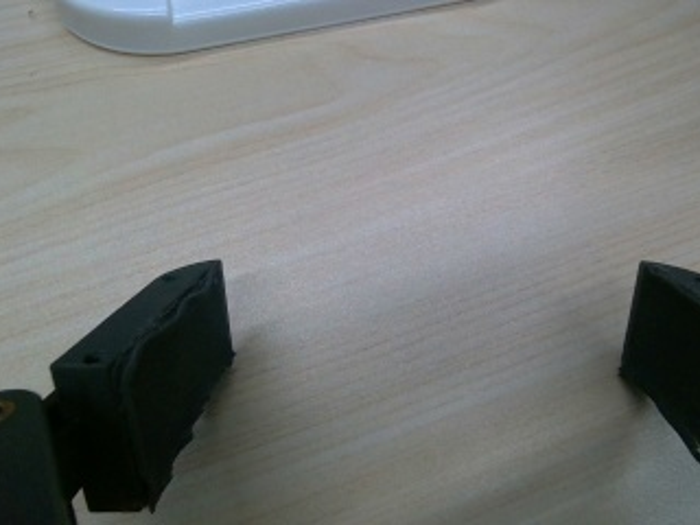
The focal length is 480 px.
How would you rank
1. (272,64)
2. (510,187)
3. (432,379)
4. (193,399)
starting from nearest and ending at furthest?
(193,399), (432,379), (510,187), (272,64)

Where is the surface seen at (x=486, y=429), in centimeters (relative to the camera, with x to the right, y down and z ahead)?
(2.8, 3.4, 9.5)

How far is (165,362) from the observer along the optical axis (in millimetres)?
72

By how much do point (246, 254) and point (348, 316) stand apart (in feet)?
0.10

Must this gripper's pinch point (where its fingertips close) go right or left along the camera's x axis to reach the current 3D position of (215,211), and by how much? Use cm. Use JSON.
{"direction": "left", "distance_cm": 5.3}

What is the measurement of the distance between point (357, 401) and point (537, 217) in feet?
0.21

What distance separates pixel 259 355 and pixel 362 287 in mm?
27

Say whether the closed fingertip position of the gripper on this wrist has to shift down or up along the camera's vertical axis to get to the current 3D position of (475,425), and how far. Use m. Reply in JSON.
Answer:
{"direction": "down", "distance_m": 0.027}

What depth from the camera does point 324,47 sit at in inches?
5.85

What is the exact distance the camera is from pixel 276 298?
0.11 meters

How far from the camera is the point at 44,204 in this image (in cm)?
12.7

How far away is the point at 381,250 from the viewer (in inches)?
4.53

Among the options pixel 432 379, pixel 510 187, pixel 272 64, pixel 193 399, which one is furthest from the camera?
pixel 272 64

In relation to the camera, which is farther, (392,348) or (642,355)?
(392,348)

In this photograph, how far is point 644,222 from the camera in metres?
0.11

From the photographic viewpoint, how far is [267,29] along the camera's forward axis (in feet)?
0.49

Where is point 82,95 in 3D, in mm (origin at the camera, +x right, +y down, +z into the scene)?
(-79, -50, 145)

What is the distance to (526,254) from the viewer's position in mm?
112

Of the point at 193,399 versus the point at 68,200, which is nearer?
the point at 193,399

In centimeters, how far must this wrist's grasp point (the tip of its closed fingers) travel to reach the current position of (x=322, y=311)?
2.5

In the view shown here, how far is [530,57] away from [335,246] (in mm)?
88

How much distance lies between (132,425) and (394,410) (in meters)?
0.05

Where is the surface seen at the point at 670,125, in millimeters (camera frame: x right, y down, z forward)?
(91, -39, 128)

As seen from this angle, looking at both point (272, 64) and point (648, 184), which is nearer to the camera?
point (648, 184)

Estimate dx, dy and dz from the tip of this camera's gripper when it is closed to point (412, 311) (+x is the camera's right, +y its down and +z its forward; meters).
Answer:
(-0.004, 0.005, -0.004)

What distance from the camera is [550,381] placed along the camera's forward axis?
9.8cm
